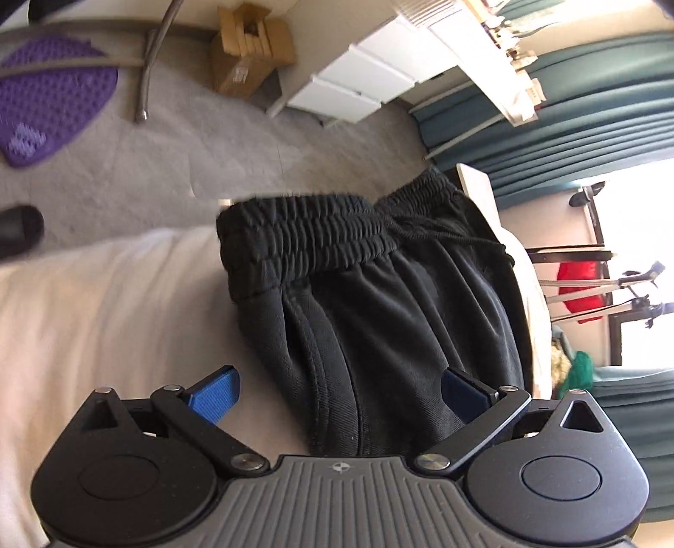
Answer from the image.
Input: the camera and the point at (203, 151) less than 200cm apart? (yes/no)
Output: Yes
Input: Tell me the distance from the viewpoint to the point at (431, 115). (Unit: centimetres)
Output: 185.6cm
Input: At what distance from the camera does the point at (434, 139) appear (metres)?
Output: 1.876m
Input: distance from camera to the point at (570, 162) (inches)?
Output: 52.1in
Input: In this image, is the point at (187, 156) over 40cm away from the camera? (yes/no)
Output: Yes
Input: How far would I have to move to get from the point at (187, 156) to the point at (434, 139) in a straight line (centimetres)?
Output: 157.9cm
